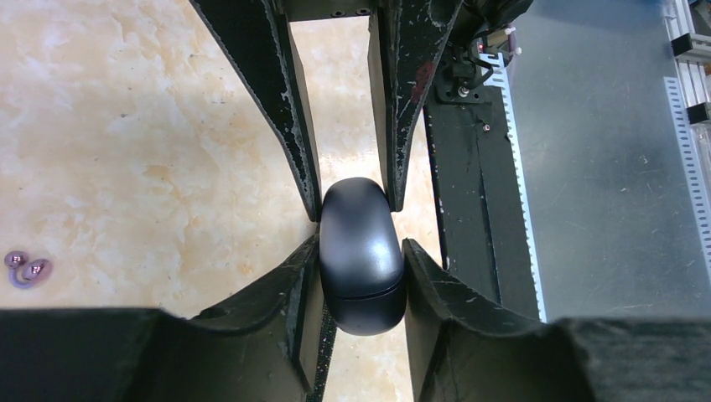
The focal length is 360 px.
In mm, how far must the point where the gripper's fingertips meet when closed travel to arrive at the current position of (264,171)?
226

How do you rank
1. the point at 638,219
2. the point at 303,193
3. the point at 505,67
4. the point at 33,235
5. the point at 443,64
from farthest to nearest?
the point at 638,219
the point at 505,67
the point at 443,64
the point at 33,235
the point at 303,193

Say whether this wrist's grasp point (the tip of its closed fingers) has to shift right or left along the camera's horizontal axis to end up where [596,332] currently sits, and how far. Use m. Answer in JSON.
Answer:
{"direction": "right", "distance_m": 0.022}

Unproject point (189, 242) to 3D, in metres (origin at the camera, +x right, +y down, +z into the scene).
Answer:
(-0.151, 0.036, 0.316)

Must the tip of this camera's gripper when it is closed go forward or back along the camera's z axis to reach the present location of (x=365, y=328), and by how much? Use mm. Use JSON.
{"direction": "back", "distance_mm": 36}

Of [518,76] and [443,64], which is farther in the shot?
[518,76]

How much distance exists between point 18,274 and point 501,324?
352 millimetres

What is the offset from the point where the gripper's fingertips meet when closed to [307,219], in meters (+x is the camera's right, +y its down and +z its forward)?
(-0.053, -0.001, 0.207)

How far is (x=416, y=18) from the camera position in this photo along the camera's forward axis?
8.9 centimetres

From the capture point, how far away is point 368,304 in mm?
108

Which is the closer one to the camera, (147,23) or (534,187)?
(147,23)

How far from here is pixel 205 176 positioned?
33.0cm

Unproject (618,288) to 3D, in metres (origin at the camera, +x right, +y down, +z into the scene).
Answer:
(0.348, 0.119, 0.486)

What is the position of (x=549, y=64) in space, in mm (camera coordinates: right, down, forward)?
(268, -194, 512)

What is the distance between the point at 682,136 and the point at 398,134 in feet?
2.343

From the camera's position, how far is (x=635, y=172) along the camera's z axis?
539 millimetres

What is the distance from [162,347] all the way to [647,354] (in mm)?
45

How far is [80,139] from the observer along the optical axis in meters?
0.299

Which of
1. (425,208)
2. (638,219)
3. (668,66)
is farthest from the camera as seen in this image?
(668,66)

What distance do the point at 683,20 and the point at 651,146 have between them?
0.943 feet

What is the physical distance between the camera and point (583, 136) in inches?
20.14

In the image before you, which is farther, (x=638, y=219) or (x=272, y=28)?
(x=638, y=219)

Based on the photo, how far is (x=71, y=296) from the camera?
28.0cm

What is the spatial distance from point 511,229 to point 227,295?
12.81 inches

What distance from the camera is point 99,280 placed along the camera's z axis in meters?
0.288

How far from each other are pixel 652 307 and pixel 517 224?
25.7 centimetres

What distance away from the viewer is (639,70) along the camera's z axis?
585mm
